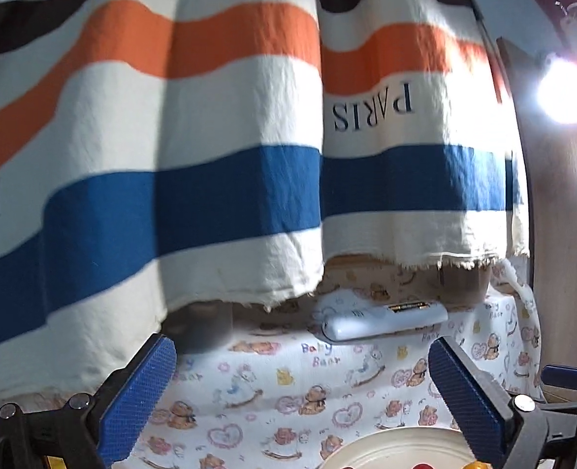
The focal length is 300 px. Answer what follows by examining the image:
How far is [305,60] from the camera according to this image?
225mm

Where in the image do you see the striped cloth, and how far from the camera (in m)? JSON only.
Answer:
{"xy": [203, 142], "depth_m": 0.220}

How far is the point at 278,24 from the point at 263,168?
0.131 metres

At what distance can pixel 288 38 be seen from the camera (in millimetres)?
213

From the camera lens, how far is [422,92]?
9.76 inches

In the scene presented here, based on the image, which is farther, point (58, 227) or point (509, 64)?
point (509, 64)

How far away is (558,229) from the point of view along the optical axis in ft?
1.007

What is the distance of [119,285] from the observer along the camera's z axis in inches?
5.96

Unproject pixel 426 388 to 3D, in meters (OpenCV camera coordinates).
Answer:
(0.168, 0.188, 0.308)

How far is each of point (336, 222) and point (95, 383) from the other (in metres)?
0.281

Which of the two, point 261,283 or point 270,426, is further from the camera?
point 270,426

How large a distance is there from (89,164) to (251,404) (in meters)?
0.242

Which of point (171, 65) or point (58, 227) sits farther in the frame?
point (171, 65)

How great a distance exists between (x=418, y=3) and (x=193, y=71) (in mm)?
252

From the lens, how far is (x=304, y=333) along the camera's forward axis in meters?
0.302

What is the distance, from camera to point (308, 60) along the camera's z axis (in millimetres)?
227

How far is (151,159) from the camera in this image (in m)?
0.202

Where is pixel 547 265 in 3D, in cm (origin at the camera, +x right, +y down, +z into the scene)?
(38.5, 4.1, 32.7)
